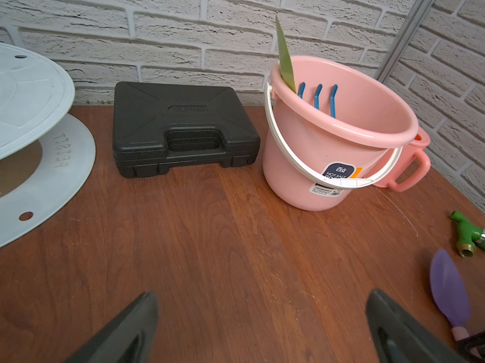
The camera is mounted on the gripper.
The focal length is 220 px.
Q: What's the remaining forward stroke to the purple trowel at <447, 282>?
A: 6.7 inches
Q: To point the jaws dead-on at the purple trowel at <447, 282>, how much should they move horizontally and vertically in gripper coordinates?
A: 11.4 inches to the right and 8.4 inches down
